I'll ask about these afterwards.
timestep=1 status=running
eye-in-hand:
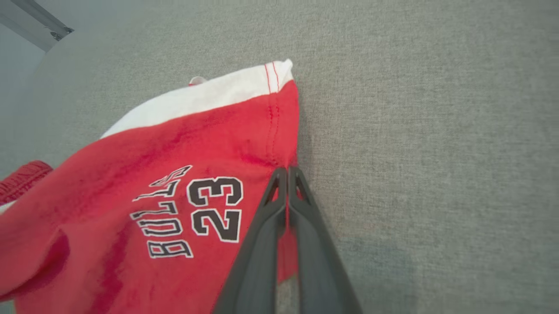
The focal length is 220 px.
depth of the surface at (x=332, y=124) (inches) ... 5.8
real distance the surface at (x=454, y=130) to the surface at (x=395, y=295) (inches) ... 3.9
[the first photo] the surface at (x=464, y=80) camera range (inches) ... 5.3
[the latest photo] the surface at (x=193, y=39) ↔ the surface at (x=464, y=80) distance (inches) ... 9.7
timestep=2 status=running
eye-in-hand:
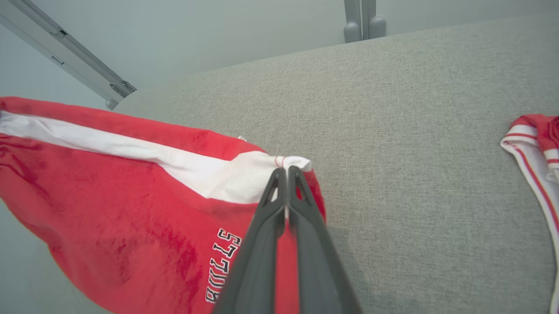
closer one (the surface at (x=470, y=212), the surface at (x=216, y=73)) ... surface at (x=470, y=212)
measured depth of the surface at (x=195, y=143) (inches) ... 7.4
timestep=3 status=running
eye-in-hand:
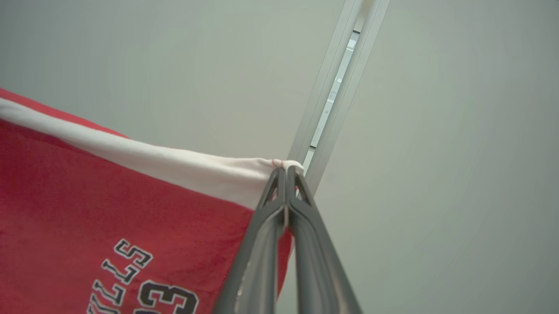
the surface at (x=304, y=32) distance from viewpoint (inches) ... 18.3
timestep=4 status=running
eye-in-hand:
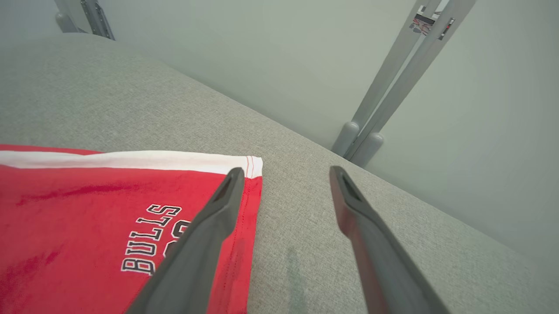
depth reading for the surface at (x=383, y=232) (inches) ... 2.8
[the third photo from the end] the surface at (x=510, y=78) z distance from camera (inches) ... 8.6
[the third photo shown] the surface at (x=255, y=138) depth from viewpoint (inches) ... 19.1
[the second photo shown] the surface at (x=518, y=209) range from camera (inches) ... 6.4
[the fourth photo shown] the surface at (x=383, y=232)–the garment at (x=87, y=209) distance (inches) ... 9.1
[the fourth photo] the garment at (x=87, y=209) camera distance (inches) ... 7.2
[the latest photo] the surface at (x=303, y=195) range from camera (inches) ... 9.5
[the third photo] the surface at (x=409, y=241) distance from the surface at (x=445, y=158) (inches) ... 7.4
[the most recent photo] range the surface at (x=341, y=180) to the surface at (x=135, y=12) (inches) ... 34.0
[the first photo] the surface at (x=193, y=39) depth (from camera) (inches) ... 9.1
